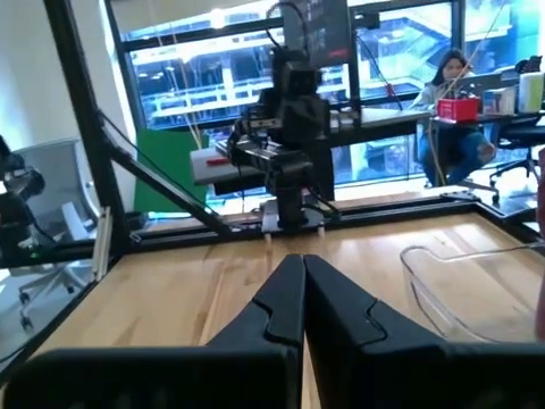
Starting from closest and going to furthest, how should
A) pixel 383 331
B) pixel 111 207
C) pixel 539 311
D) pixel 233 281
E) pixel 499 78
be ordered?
pixel 383 331
pixel 539 311
pixel 233 281
pixel 111 207
pixel 499 78

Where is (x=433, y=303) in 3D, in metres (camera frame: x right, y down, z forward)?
(0.206, 0.128, 0.469)

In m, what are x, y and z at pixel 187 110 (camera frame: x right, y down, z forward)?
(-0.826, -0.914, 3.596)

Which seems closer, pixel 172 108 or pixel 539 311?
pixel 539 311

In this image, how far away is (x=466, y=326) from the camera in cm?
41.9

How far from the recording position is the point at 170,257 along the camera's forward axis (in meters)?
0.728

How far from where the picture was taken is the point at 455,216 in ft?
2.375

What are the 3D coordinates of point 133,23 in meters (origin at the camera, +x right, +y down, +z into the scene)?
(-1.302, -1.693, 3.430)

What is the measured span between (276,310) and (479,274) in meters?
0.544

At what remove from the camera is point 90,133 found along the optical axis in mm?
709

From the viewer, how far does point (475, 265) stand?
0.545m

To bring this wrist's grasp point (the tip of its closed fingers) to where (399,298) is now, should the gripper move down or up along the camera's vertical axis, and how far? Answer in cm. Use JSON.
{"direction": "down", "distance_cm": 10.7}

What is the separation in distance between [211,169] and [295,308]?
3.877 ft

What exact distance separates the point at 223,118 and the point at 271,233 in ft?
9.850

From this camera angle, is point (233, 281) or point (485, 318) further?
point (233, 281)

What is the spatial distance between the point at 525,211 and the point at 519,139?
2.759 metres

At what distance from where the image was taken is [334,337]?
7.2 centimetres

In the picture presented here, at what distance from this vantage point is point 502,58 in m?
3.274

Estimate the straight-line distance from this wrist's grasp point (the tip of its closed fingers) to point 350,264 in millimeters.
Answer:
513

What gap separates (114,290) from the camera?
2.062 ft

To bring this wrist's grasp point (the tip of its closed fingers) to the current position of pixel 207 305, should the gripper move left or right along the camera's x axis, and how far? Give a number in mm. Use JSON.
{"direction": "left", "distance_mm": 107}

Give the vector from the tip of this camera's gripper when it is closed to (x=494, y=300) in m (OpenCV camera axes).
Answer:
(0.268, 0.101, 0.348)

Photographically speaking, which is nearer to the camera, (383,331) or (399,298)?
(383,331)

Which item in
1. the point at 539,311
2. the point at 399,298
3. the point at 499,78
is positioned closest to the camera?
the point at 539,311

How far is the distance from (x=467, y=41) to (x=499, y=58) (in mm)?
324

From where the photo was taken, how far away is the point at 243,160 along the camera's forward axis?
879 millimetres

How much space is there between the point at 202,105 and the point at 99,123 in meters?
2.977
